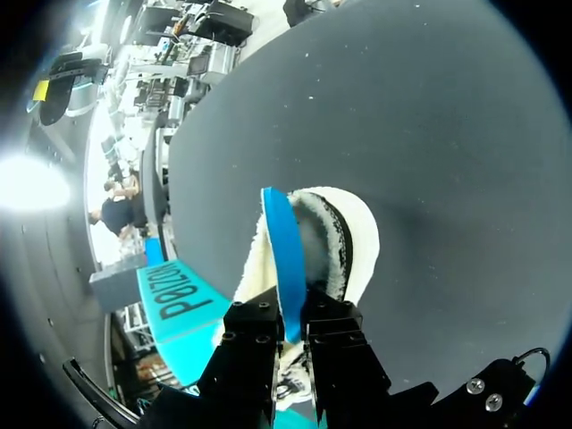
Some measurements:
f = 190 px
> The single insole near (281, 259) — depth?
roughly 83 mm
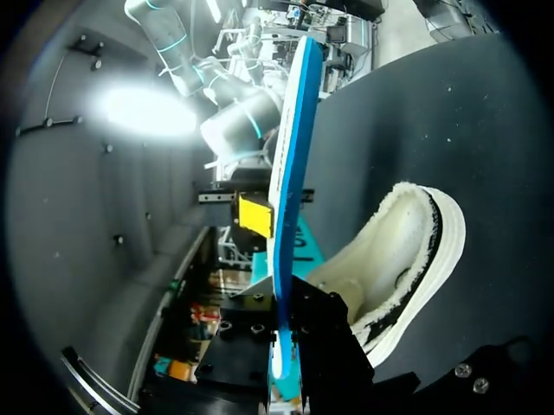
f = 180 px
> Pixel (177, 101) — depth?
roughly 3202 mm
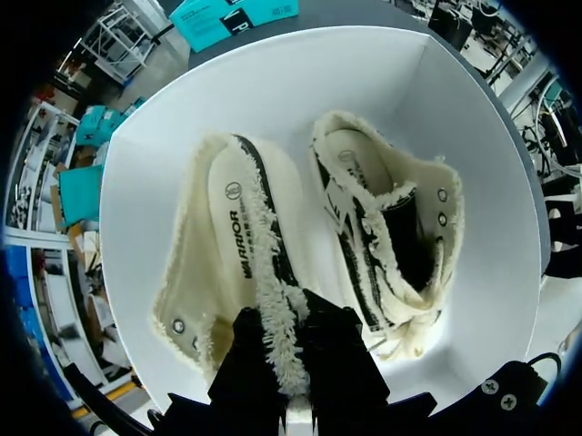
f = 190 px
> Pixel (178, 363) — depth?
roughly 199 mm
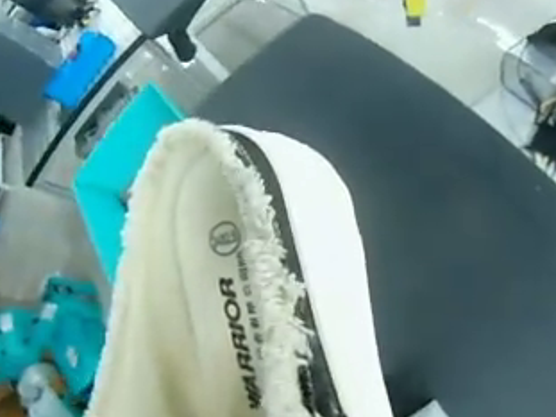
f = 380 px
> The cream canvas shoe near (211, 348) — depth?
roughly 114 mm
